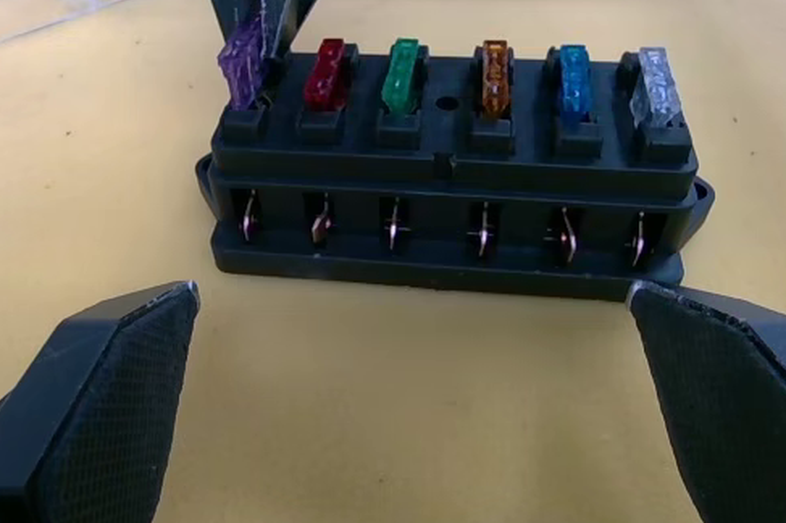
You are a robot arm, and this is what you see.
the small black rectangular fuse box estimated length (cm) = 9.1
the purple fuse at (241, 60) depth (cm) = 12.2
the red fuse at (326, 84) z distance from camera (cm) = 12.6
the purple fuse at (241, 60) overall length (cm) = 1.6
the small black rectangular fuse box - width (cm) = 4.7
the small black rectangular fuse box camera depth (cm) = 12.1
